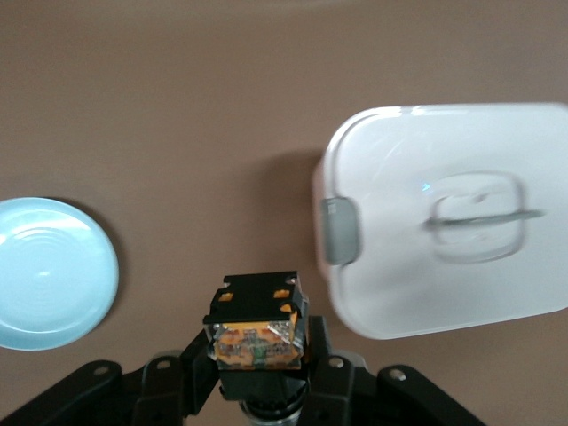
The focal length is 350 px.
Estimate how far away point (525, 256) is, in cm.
38.2
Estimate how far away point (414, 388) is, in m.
0.10
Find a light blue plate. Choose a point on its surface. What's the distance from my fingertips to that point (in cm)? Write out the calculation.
Where the fingertips would meet: at (265, 346), depth ≈ 16.4 cm
Light blue plate: at (58, 256), depth ≈ 42.1 cm
Forward = object depth - fingertip depth = 42.1 - 16.4 = 25.7 cm
Right of the fingertips ≈ -27.2 cm
Down from the fingertips ≈ -1.3 cm
Total distance = √(forward² + right² + down²) = √(25.7² + (-27.2)² + (-1.3)²) = 37.4 cm
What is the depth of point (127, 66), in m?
0.43
